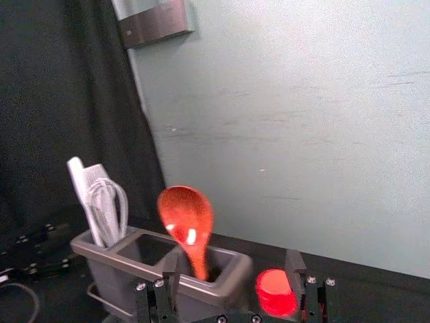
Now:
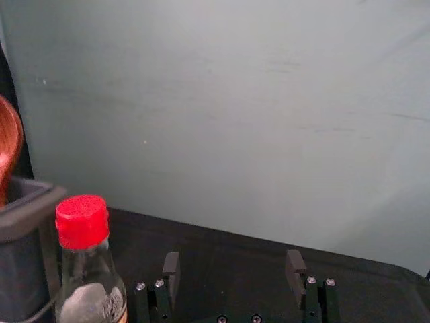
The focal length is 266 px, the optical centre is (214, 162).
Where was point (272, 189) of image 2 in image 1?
[406, 208]
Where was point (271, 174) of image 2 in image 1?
[403, 193]
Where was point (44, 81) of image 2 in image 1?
[173, 129]
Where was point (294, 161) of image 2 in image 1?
out of view
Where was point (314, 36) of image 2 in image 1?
out of view
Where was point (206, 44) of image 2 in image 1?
[313, 73]
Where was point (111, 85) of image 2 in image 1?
[227, 124]
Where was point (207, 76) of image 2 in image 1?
[318, 102]
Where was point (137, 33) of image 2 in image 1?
[245, 75]
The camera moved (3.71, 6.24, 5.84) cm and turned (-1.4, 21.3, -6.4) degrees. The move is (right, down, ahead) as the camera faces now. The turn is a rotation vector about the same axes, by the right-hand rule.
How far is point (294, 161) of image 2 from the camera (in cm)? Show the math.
Match in image 1: out of view, so can't triangulate
Depth by eye ≈ 69.2 cm
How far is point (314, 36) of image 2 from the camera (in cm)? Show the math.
Match in image 1: out of view, so can't triangulate
Depth by eye ≈ 59.0 cm
